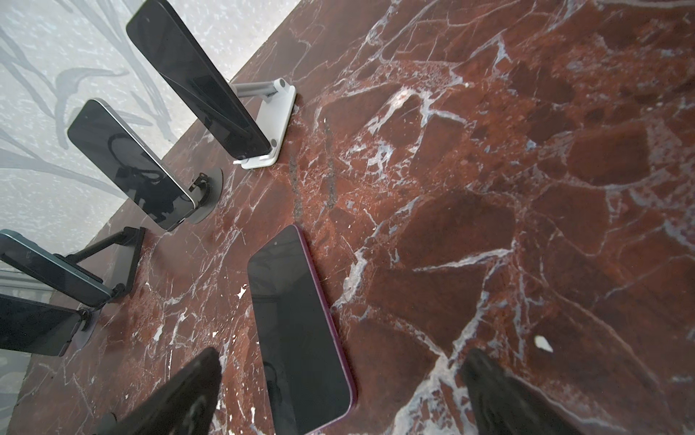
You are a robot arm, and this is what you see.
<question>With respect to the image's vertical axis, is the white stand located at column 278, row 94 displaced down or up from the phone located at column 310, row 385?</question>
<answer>Up</answer>
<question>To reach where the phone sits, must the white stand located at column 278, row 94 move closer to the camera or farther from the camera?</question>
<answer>Closer</answer>
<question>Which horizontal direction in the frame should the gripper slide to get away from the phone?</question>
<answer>Right</answer>
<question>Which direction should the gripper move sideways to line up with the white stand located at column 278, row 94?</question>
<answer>Left</answer>
